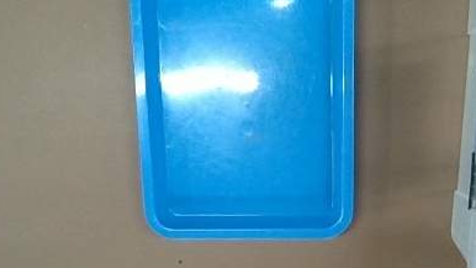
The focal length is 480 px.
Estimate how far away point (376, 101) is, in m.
0.59
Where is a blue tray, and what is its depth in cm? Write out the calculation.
Position in the image: (243, 42)
Opposite edges: (137, 97), (353, 97)
Apparent span = 353 - 137 = 216 px
Actual span ≈ 26.0 cm
Depth = focal length × actual span / apparent span = 480 × 26.0 / 216 = 57.8 cm
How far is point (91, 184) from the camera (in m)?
0.63
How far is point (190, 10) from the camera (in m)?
0.58
